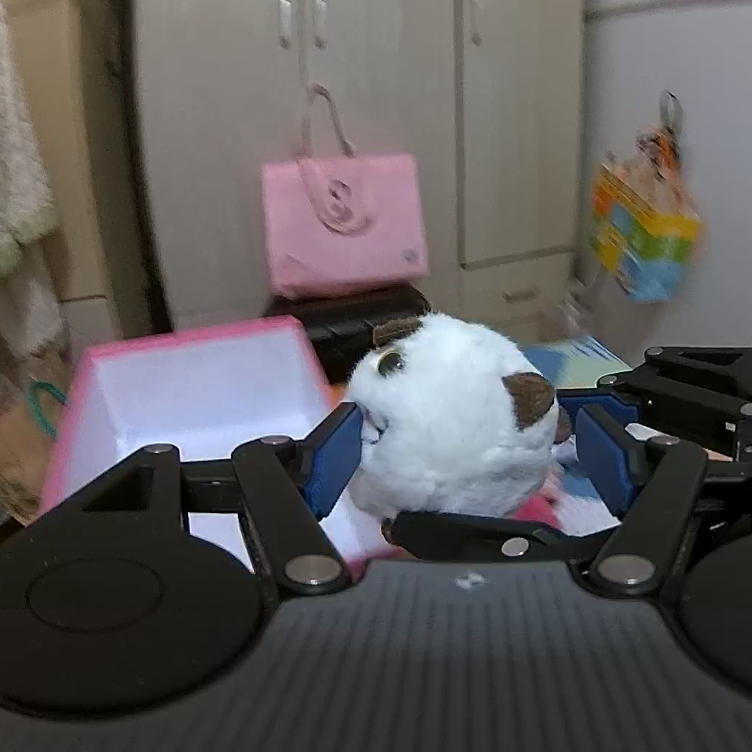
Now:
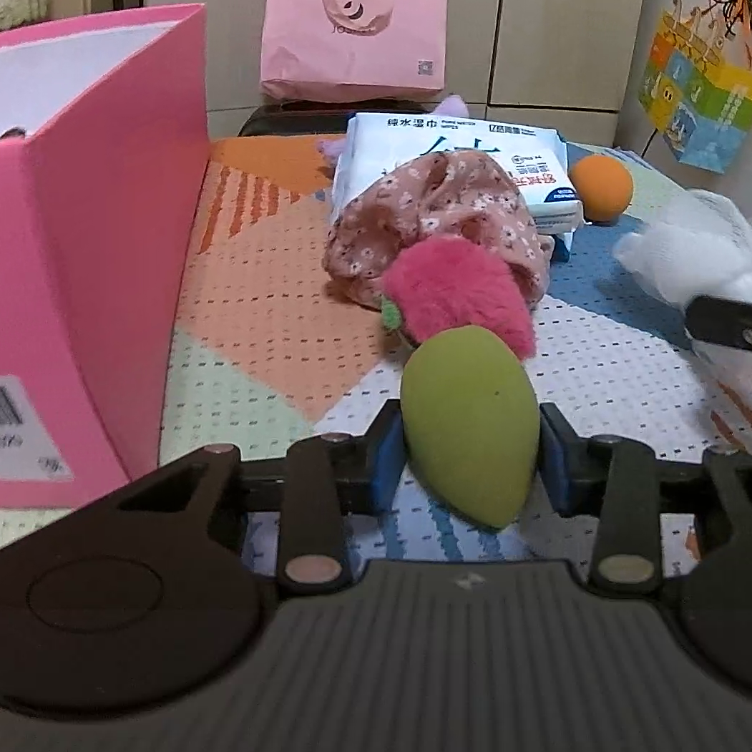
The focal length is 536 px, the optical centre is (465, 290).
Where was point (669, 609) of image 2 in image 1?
on the gripper
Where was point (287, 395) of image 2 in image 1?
hidden
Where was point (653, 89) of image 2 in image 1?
[600, 235]
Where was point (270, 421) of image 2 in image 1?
hidden
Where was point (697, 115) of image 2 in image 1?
[639, 259]
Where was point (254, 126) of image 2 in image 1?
hidden
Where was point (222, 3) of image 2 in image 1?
[223, 210]
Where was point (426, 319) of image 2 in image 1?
hidden
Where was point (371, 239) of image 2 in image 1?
hidden
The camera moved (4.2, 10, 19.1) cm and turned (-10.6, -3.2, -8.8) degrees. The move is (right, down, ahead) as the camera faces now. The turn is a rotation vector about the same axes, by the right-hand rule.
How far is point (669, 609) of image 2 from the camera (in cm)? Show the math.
Same point in image 1: it moves with the camera, so can't triangulate
Depth by eye ≈ 5.2 cm
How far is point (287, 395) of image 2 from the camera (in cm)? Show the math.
Same point in image 1: hidden, so can't triangulate
Depth by eye ≈ 17.5 cm
